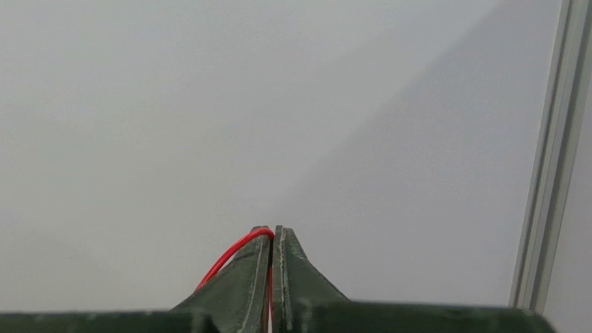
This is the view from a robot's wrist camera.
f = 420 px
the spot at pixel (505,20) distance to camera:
0.520 m
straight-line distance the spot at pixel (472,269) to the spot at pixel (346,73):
0.316 m
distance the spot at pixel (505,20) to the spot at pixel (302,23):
0.241 m
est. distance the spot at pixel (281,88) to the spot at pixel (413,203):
0.226 m
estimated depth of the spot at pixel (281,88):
0.517 m
